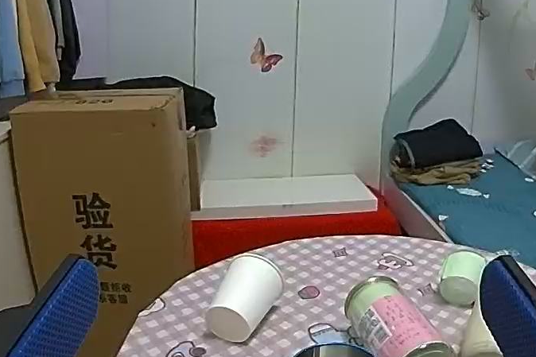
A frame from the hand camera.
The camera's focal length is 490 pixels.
Camera-wise, the white paper cup at (250, 285) or the tall cardboard box at (100, 160), which is closer?
Answer: white paper cup
Is the breadth of the white paper cup at (250, 285) smaller than 40 millimetres? True or false?
Answer: false
